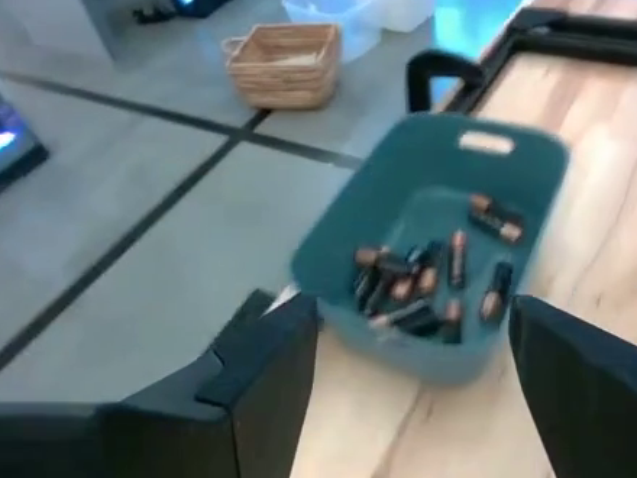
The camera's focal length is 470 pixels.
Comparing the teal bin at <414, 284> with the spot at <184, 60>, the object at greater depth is the spot at <184, 60>.
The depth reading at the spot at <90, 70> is 3.07 m.
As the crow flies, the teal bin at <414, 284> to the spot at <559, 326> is 0.29 m.
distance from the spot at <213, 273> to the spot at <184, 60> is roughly 1.77 m
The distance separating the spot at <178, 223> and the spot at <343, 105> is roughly 0.90 m.
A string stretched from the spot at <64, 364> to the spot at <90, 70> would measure 2.20 m.
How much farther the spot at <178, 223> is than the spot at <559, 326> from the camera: 1.78 m.
